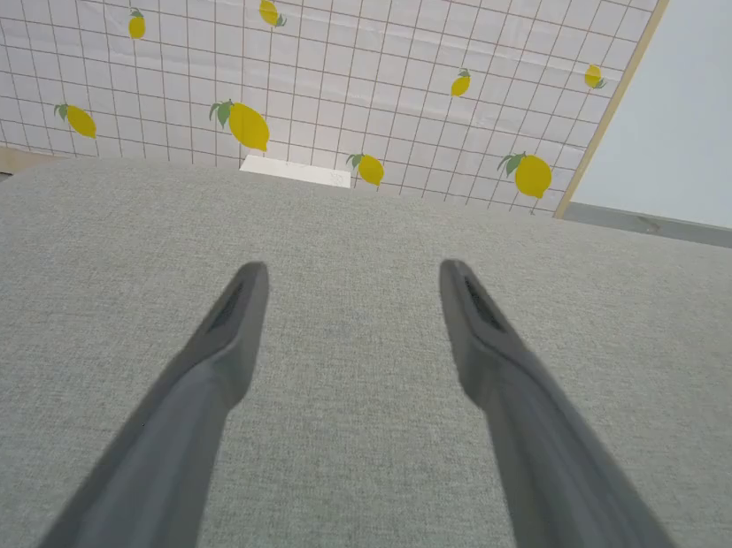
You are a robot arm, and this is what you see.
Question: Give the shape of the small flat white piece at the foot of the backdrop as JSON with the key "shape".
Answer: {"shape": "rectangular"}

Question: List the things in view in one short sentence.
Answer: A grey fabric-like surface, a white grid-lined backdrop with yellow lemons, a flat white strip, a pale wall and two grey gripper fingers are in view.

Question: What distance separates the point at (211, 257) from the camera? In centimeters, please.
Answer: about 26.4 cm

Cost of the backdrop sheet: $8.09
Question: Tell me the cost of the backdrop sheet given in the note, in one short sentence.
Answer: The backdrop sheet costs $8.09.

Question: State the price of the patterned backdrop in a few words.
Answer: Can't tell from the photo.

